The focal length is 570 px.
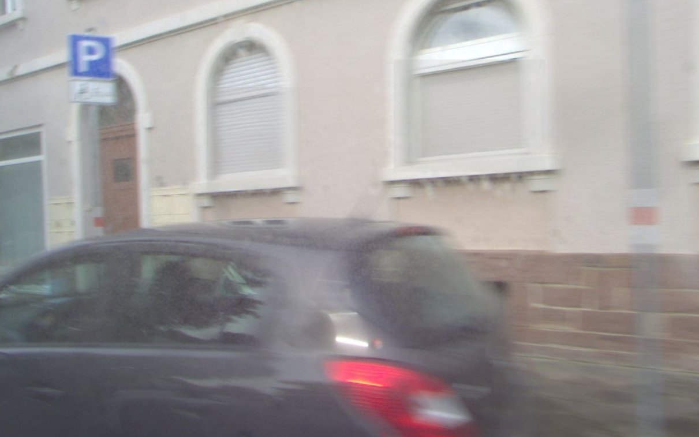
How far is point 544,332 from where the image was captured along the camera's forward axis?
5200mm

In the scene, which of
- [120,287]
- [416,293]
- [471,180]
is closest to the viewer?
[120,287]

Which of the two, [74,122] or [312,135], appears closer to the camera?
[312,135]

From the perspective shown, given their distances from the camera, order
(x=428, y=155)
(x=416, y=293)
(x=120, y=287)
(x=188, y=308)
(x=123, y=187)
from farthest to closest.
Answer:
(x=123, y=187), (x=428, y=155), (x=416, y=293), (x=188, y=308), (x=120, y=287)

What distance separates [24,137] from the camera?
973 cm

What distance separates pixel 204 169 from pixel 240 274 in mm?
5496

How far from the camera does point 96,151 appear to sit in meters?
8.78

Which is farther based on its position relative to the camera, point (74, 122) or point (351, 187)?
point (74, 122)

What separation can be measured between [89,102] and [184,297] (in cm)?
380

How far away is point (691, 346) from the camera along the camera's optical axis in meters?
4.63

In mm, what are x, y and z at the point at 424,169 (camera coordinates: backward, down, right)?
(-5717, -469, 741)

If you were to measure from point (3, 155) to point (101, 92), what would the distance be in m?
6.39

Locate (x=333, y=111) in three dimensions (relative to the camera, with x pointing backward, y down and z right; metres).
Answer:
(-6.33, -1.15, -0.19)

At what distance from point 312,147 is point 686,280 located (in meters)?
3.85

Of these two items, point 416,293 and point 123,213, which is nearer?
point 416,293

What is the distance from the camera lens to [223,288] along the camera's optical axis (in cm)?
209

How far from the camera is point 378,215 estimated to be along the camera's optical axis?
609cm

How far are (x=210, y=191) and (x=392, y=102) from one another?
267cm

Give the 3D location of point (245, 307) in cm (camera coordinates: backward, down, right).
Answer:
(-284, 43, -53)

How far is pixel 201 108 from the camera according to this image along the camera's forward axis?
288 inches

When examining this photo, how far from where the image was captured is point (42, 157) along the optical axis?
365 inches

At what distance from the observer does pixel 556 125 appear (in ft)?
17.0

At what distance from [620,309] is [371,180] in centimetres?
268
